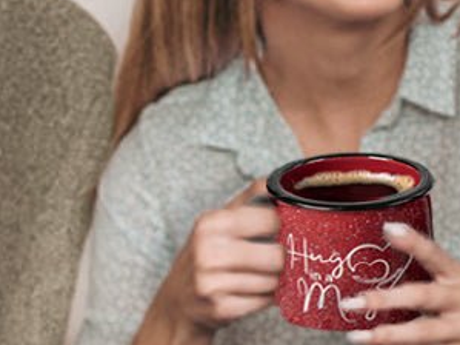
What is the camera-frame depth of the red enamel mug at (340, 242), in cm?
119.6
